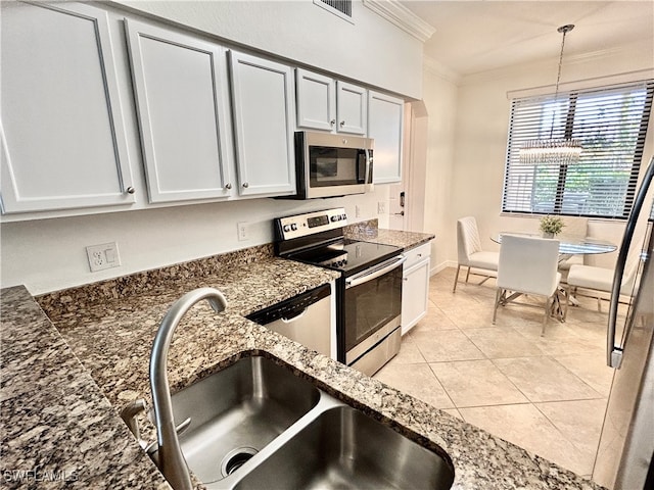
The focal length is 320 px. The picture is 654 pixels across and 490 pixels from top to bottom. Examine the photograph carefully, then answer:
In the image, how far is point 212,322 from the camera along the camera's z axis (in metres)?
1.28

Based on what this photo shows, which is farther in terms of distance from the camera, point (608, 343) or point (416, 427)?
point (608, 343)

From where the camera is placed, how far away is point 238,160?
1.62 meters

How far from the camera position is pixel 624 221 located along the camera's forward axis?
355cm

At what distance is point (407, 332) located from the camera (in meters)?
2.95

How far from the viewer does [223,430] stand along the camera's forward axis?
1.08m

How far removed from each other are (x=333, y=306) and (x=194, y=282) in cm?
79

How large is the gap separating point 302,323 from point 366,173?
1224mm

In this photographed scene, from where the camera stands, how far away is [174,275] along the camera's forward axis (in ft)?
5.62

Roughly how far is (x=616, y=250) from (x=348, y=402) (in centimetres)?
393

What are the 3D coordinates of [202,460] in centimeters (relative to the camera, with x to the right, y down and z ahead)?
(-38, 66, 98)

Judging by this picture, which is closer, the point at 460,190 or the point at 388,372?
the point at 388,372

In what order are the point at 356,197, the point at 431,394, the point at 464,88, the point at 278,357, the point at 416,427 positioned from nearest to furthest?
1. the point at 416,427
2. the point at 278,357
3. the point at 431,394
4. the point at 356,197
5. the point at 464,88

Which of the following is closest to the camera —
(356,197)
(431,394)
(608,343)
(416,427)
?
(416,427)

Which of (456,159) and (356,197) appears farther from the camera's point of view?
(456,159)

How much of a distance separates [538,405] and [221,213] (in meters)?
2.37

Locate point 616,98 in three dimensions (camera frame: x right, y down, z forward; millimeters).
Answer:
(3185, -1612, 3529)

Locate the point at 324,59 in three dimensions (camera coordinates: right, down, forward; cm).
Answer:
(-2, -114, 197)

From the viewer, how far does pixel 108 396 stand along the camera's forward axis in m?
0.84

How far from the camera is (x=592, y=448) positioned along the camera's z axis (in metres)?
1.77

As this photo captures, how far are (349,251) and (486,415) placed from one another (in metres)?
1.36

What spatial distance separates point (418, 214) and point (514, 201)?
52.5 inches

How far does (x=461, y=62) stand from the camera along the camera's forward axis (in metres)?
3.85
